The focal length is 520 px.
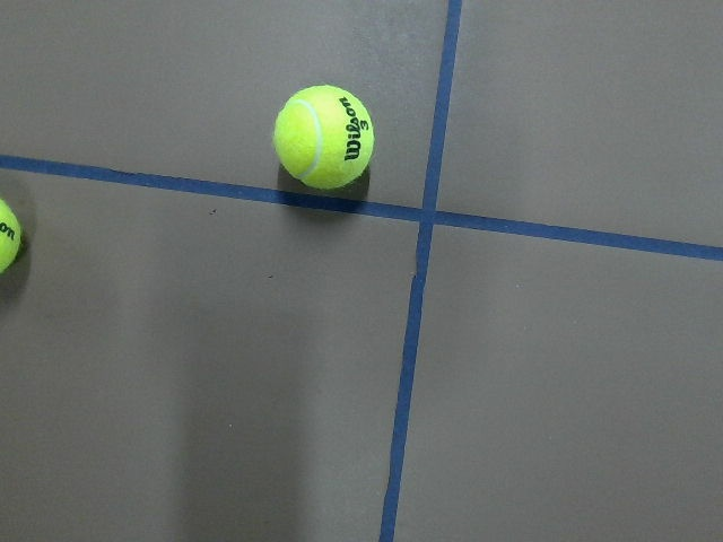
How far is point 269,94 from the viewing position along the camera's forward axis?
395 mm

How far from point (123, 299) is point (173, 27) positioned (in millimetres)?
210

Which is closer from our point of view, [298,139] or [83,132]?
[298,139]

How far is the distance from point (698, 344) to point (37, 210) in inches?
19.71

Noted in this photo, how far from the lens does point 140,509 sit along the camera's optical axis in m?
0.379

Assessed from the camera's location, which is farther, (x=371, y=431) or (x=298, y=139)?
(x=371, y=431)

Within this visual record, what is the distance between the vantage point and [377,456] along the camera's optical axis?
0.379 metres

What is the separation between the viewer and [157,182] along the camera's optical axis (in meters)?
0.392

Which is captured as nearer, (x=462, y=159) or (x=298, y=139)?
(x=298, y=139)

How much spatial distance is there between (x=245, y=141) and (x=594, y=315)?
0.950 ft

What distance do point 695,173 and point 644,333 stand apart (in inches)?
4.97

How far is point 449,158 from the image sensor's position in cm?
39.0

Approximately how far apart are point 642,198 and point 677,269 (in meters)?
0.059

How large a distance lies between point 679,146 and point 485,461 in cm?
27.5

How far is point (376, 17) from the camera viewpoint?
0.397 metres

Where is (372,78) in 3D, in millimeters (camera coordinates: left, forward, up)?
(-7, 394, 144)

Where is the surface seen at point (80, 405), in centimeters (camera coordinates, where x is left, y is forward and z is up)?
(20.7, 38.3, -10.1)

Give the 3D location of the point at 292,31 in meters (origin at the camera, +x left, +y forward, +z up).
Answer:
(0.054, 0.397, 0.181)

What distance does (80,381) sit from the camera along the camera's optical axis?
1.261ft

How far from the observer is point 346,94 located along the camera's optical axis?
0.342m

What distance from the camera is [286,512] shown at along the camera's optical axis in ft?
1.240
